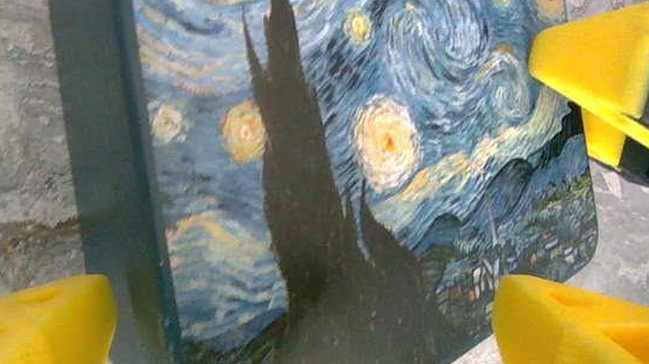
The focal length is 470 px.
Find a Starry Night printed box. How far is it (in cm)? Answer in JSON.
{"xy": [320, 148], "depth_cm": 10.2}
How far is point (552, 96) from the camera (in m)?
0.17
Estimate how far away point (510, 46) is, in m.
0.15
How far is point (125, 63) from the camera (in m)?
0.08
